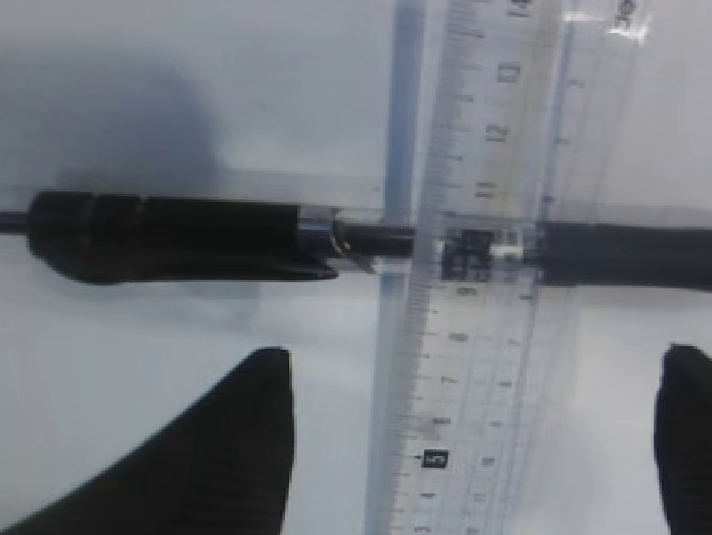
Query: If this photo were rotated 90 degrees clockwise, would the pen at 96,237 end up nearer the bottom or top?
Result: top
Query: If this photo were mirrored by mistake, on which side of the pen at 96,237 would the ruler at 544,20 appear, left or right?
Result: left
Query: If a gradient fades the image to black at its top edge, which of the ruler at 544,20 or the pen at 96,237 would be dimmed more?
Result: the ruler
